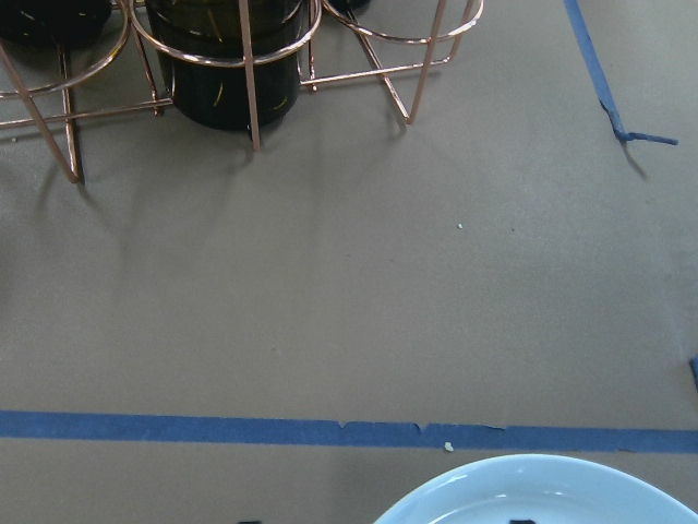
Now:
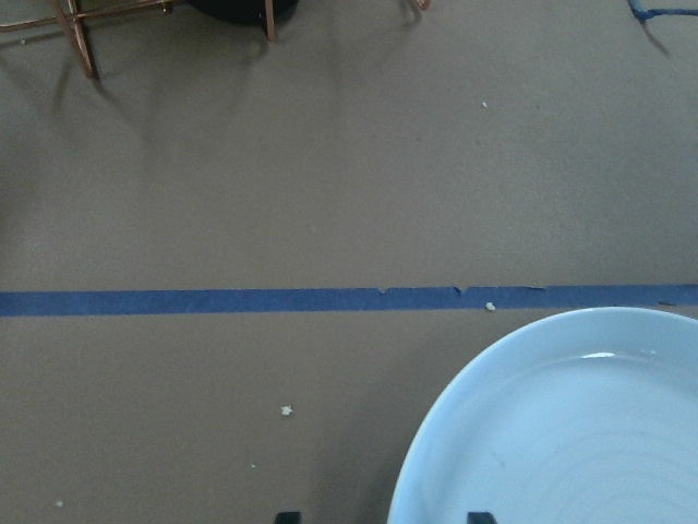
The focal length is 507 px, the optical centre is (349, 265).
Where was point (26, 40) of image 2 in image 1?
[17, 138]
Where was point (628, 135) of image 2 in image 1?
[600, 264]
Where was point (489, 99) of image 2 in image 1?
[465, 220]
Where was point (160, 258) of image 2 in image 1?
[123, 378]
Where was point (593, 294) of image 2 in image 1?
[553, 436]
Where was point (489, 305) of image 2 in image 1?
[447, 444]
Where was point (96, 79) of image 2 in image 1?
[81, 182]
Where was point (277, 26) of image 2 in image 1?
[263, 135]
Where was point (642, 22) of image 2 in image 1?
[623, 143]
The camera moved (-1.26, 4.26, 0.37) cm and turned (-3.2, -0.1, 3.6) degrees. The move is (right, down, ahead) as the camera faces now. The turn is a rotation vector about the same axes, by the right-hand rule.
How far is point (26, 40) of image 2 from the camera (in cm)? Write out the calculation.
In image 1: (17, 138)
Lens distortion: small
Without the rotation = (17, 138) rotated by (3.2, 0.1, -3.6) degrees = (5, 129)
Parallax in y = 129 - 40 = 89 px
Pixels from centre = 129 - 265 = -136 px
Depth = (focal length * move down - pixels from centre * move ahead) / parallax = (507 * 4.26 - (-136) * 0.37) / 89 = (2159.82 - (-50.32)) / 89 = 2210.14 / 89 = 24.8 cm
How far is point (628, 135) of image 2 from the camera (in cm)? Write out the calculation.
In image 1: (600, 264)
Lens distortion: small
Without the rotation = (600, 264) rotated by (3.2, 0.1, -3.6) degrees = (600, 220)
Parallax in y = 220 - 135 = 85 px
Pixels from centre = 220 - 265 = -45 px
Depth = (focal length * move down - pixels from centre * move ahead) / parallax = (507 * 4.26 - (-45) * 0.37) / 85 = (2159.82 - (-16.65)) / 85 = 2176.47 / 85 = 25.6 cm
